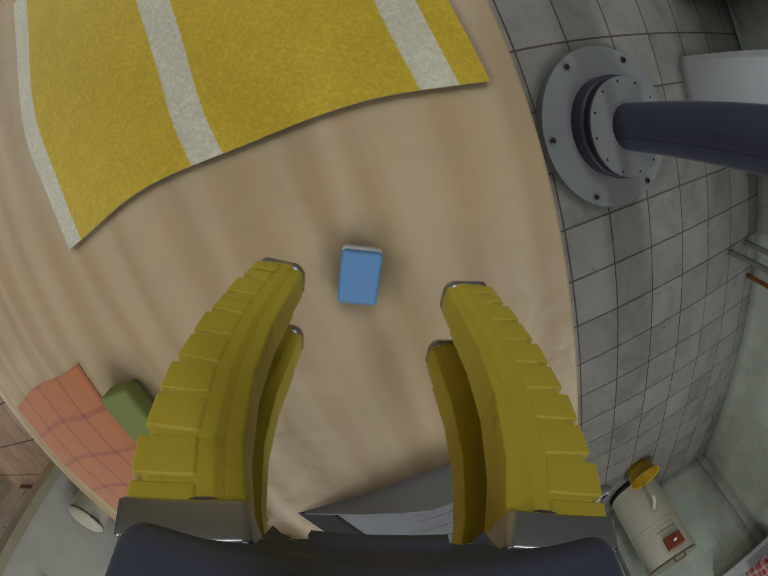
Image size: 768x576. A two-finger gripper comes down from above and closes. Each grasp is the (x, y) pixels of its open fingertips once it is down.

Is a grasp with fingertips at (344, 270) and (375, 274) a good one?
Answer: No

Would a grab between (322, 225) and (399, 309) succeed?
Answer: Yes

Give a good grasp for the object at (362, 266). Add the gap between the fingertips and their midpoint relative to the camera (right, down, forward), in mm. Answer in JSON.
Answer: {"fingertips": [[323, 268], [396, 275]], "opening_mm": 48, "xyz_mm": [-16, -11, 233]}

